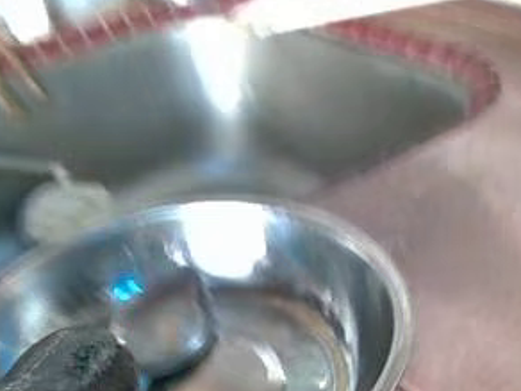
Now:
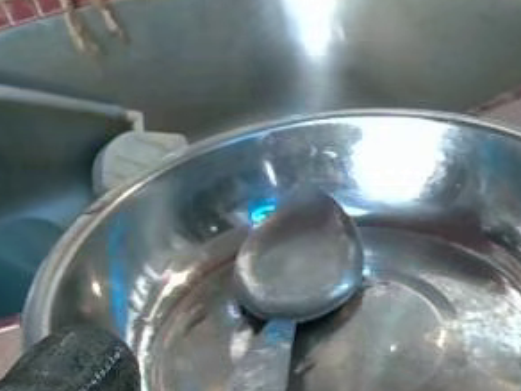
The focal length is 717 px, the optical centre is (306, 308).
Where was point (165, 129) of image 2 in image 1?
[89, 177]
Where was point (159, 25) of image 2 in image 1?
[80, 90]
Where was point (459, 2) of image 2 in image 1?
[345, 73]
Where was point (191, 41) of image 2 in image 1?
[111, 103]
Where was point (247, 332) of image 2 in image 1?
hidden
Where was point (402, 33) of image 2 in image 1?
[300, 96]
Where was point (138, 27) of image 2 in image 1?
[61, 92]
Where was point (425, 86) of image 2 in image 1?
[322, 143]
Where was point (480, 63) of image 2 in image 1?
[365, 126]
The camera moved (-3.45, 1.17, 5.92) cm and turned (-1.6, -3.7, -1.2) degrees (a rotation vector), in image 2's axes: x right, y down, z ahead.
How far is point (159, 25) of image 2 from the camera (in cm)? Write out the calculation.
In image 1: (80, 90)
Lens distortion: small
With the camera's turn undone = (80, 90) rotated by (1.6, 3.7, 1.2) degrees = (133, 68)
Disparity in y = 68 - 25 = 43 px
Pixels from centre = 68 - 308 = -240 px
Depth = (focal length * move down - pixels from centre * move ahead) / disparity = (717 * 1.17 - (-240) * 5.92) / 43 = (838.89 - (-1420.8)) / 43 = 2259.69 / 43 = 52.6 cm
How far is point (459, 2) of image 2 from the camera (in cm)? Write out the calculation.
In image 1: (345, 73)
Lens distortion: small
With the camera's turn undone = (345, 73) rotated by (1.6, 3.7, 1.2) degrees = (397, 51)
Disparity in x = 397 - 459 = -62 px
Pixels from centre = 397 - 306 = 91 px
Depth = (focal length * move right - pixels from centre * move ahead) / disparity = (717 * (-3.45) - 91 * 5.92) / (-62) = (-2473.65 - 538.72) / (-62) = -3012.37 / (-62) = 48.6 cm
